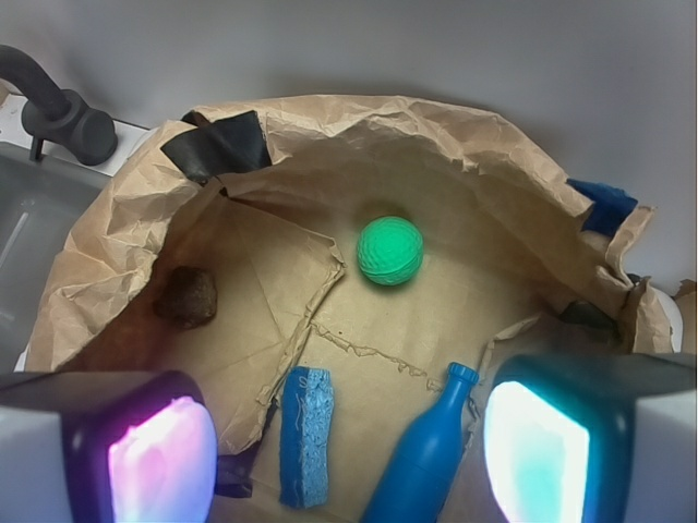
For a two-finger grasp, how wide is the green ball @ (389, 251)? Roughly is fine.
Something like 4 centimetres.

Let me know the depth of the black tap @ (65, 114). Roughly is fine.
24 centimetres or so.

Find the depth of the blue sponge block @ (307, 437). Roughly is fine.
I'd estimate 18 centimetres.

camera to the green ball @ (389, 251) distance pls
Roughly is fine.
Close to 20 centimetres.

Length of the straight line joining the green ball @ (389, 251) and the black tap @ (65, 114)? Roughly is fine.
I'd say 25 centimetres.

